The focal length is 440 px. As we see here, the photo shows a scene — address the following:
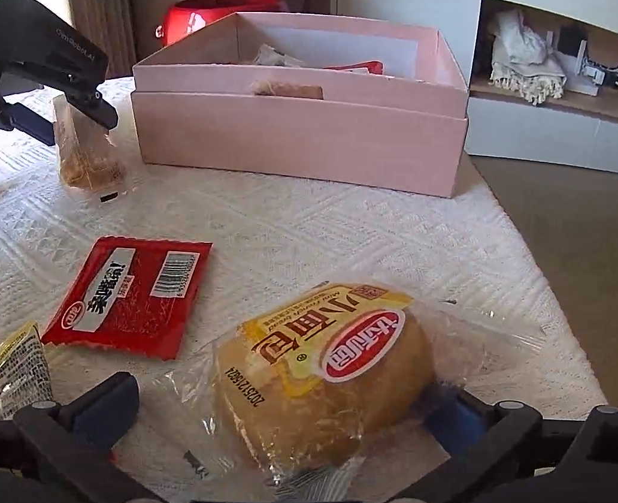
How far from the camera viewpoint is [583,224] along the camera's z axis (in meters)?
1.222

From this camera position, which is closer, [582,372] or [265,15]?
[582,372]

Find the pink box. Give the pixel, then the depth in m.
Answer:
[301, 138], 0.249 m

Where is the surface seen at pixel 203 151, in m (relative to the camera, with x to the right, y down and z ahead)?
(-0.064, -0.061, 0.264)

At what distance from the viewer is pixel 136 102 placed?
249 millimetres

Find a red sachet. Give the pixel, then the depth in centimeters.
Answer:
(130, 297), 17.6 centimeters

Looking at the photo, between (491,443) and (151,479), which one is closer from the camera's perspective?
(491,443)

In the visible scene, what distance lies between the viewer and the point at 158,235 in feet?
0.719

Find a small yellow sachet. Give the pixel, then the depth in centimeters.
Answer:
(14, 372), 12.8 centimeters

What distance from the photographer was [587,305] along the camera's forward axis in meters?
0.966

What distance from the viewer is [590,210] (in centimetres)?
128.2

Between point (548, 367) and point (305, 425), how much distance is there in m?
0.110

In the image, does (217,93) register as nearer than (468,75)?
Yes

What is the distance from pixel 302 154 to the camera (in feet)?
0.836

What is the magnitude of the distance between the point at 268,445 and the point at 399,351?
43 millimetres

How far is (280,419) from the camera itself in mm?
111

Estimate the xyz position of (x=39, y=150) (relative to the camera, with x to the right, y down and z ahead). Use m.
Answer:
(-0.211, -0.083, 0.302)

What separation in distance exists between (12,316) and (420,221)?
0.689 ft

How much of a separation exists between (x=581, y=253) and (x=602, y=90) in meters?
0.892

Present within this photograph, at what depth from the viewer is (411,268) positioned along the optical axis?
206 millimetres
